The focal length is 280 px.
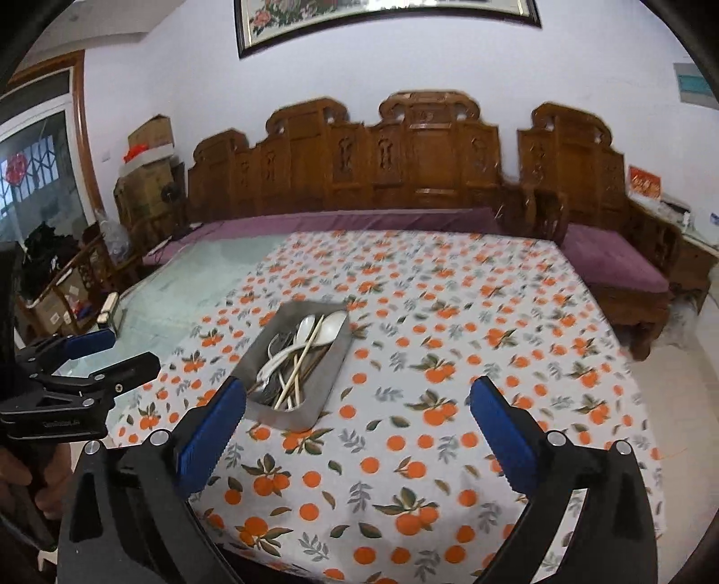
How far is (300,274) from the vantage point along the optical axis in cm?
66.1

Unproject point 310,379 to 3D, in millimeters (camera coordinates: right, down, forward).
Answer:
(-68, 111, 386)

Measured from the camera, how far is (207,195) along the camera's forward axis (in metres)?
1.708

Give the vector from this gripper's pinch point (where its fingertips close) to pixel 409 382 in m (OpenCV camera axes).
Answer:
(0.070, 0.073, 0.239)

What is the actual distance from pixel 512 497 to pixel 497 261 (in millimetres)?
541

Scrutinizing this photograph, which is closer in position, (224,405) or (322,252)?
(224,405)

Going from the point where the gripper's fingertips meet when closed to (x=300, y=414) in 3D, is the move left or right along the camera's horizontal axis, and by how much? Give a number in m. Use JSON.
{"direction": "left", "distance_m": 0.068}

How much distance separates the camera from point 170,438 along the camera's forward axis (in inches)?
2.53

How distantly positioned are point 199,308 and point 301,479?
0.499 meters

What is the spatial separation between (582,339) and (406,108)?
134.5 centimetres

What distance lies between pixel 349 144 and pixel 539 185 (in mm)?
1041

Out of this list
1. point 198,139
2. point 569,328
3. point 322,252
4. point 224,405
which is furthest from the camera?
point 198,139

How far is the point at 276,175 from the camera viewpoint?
1.516m

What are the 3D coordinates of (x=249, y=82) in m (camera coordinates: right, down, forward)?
(-0.700, -1.425, 1.263)

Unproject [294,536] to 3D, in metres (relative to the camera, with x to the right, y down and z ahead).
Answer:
(-0.066, 0.242, 0.206)

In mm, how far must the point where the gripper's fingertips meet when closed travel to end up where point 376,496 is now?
204

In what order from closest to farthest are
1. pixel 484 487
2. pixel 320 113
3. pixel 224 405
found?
pixel 224 405
pixel 484 487
pixel 320 113

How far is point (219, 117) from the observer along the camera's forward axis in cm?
144.4

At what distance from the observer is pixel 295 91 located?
1262 mm

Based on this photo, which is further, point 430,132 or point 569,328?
point 430,132

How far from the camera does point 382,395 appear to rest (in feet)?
1.162

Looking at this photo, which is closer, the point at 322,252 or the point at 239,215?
the point at 322,252

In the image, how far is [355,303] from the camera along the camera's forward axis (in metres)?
0.536

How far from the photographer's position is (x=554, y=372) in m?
0.331

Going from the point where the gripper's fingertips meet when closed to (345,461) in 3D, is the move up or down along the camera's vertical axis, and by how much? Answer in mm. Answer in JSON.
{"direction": "down", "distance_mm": 145}

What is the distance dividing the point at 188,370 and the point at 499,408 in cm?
49.7

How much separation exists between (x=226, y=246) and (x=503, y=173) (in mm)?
1276
